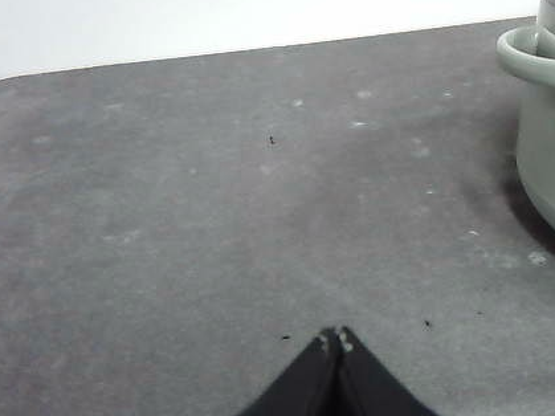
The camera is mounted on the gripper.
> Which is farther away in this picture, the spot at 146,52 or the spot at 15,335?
the spot at 146,52
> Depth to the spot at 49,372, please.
31.8 cm
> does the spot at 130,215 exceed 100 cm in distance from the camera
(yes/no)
no
